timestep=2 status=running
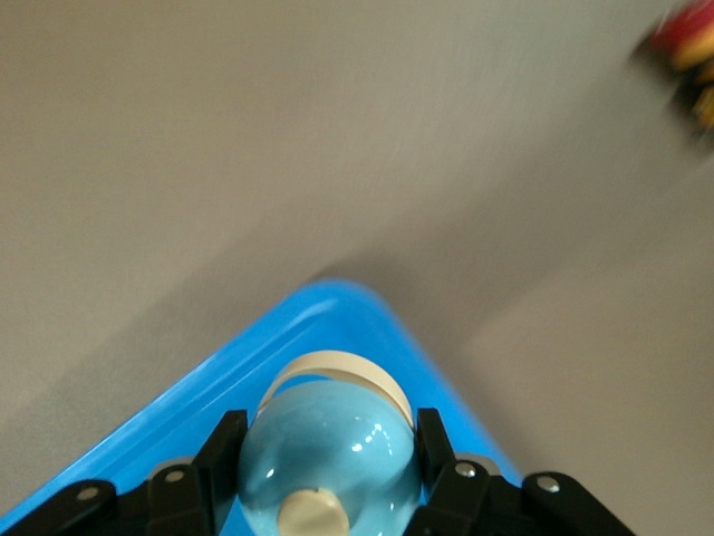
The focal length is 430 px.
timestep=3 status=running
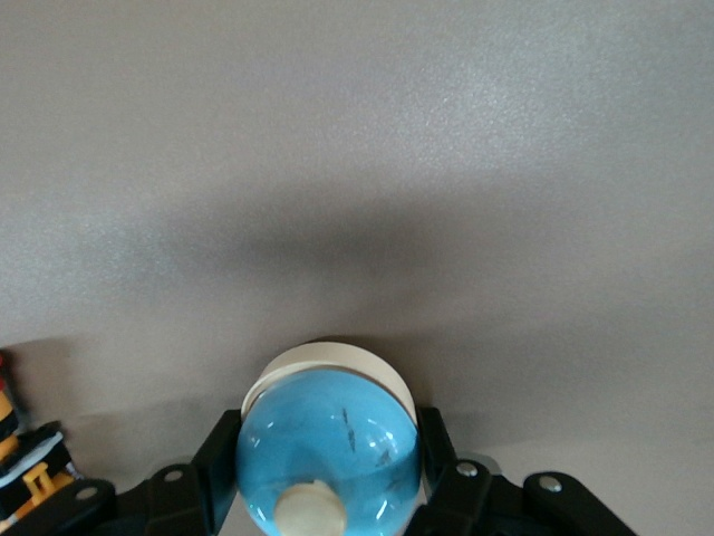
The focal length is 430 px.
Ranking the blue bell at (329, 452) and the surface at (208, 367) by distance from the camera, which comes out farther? The surface at (208, 367) is deeper.
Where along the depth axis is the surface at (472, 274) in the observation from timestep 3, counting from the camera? Roughly 141 mm.
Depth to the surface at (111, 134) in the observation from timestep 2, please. Somewhere near 243 mm.
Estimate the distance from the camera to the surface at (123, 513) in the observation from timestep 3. I'd say 104 mm.
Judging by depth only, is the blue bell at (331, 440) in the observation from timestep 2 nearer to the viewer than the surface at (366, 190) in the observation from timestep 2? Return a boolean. True
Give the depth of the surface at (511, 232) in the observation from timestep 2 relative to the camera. Its depth is about 257 mm.
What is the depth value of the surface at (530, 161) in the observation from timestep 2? Approximately 252 mm.
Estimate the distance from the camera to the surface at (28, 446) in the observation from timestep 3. 159 mm, roughly.
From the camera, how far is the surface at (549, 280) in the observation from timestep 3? Somewhere near 139 mm.
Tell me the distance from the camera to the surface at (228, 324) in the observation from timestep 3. I'd estimate 155 mm.
